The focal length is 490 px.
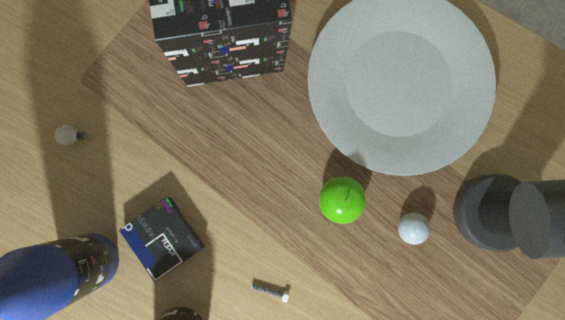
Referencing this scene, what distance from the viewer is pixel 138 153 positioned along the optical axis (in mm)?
682

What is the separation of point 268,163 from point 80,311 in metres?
0.33

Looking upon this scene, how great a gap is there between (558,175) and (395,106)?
0.843 feet

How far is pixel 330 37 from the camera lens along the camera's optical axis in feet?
2.25

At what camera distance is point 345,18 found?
689mm

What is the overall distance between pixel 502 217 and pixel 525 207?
0.08 meters

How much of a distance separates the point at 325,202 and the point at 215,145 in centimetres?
17.6

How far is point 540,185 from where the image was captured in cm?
49.5

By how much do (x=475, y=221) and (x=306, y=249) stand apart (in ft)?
0.76

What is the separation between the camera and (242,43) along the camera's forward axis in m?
0.54

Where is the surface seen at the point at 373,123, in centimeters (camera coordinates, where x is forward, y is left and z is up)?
(69.4, -12.9, 5.2)

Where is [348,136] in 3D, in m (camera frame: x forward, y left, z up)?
(0.681, -0.092, 0.033)

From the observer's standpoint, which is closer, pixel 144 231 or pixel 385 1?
pixel 144 231

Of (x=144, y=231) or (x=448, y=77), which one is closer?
(x=144, y=231)

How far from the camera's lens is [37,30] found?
0.69 m

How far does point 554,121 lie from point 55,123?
712 mm

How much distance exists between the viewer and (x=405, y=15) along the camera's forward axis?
70.0cm

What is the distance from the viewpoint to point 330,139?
67.2 cm

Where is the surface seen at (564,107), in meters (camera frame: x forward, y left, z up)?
(0.711, -0.412, 0.077)

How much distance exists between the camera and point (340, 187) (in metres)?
0.64
